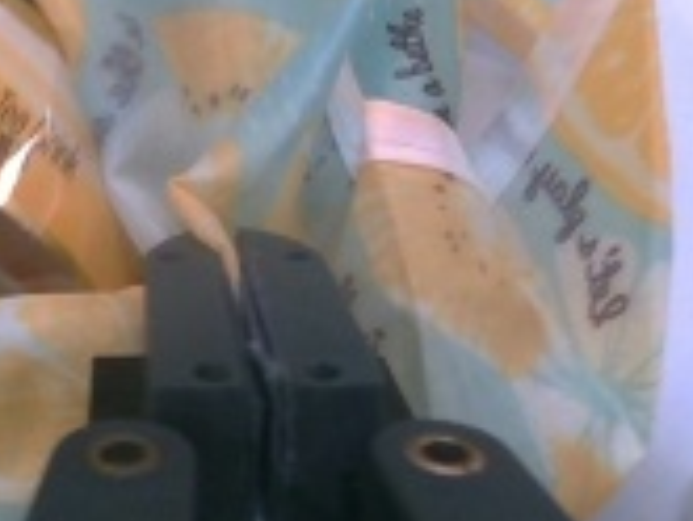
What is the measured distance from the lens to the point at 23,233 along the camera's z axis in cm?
8.4

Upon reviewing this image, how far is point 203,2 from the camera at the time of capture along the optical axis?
9.7 cm

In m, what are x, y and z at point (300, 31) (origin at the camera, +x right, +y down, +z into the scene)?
(-0.005, -0.024, 0.098)

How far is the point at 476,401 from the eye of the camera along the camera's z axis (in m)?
0.092

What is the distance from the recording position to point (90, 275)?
8.7 centimetres

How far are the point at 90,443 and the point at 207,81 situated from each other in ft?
0.147

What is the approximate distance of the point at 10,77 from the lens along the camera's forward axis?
8.8cm

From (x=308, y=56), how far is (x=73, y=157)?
0.027m

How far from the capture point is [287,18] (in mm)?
98

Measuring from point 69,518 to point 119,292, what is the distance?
31mm

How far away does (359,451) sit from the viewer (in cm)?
7.5

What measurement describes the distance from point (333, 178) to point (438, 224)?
0.040ft

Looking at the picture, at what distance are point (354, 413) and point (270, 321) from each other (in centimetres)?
1.1

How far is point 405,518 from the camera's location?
0.064 metres

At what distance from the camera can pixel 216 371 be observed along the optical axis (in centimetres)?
7.4

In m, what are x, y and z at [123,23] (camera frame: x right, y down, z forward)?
(-0.024, -0.026, 0.095)

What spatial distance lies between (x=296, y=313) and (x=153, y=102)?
0.096 feet

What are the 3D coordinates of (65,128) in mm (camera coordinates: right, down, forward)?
(-29, -14, 90)
